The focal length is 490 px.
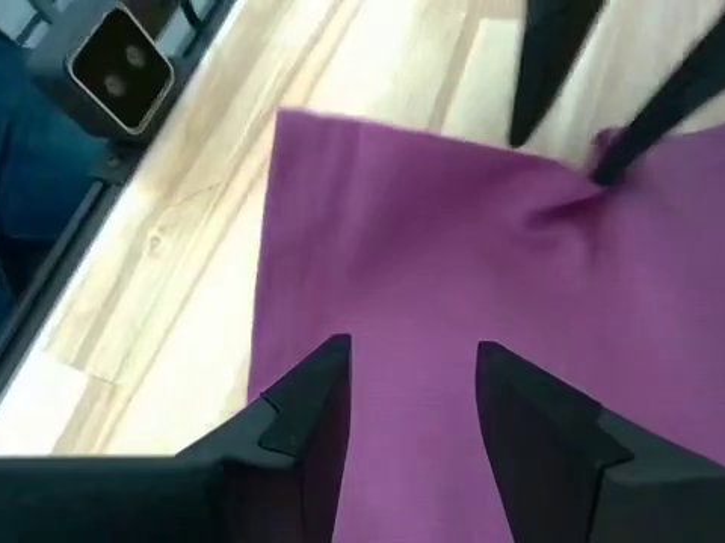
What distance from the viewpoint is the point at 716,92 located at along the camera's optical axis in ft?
0.41

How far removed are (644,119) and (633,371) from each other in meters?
0.07

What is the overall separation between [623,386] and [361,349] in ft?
0.27

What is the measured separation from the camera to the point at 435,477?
14.7 centimetres

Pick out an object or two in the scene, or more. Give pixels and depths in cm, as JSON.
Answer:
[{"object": "towel", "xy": [413, 376], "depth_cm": 16.1}, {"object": "cloth puckers", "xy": [577, 216], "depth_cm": 16.6}]

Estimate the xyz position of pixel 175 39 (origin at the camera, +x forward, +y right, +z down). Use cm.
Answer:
(26.0, -9.9, -12.4)

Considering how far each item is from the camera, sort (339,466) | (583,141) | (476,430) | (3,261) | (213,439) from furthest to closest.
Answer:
(3,261) → (583,141) → (476,430) → (339,466) → (213,439)

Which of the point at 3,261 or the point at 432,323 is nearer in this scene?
the point at 432,323

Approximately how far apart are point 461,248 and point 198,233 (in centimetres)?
11.3

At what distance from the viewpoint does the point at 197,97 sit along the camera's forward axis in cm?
24.8

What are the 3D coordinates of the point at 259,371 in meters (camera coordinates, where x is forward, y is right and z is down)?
(0.176, -0.037, 0.036)

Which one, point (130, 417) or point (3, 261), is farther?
point (3, 261)

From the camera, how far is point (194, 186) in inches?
8.76

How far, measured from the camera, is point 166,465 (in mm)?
35

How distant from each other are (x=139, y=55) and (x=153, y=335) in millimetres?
129

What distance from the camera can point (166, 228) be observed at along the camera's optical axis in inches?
8.48

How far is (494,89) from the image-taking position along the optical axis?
0.671ft

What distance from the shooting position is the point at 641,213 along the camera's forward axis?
0.534 feet
